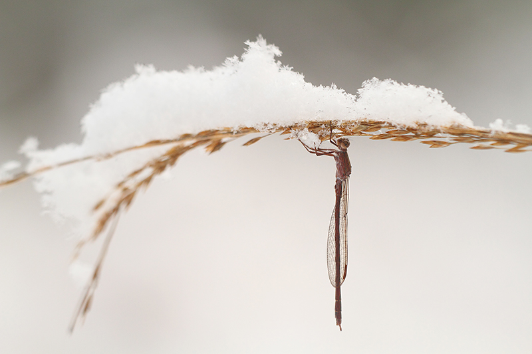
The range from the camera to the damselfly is 63 mm.
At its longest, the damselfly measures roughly 38 mm.
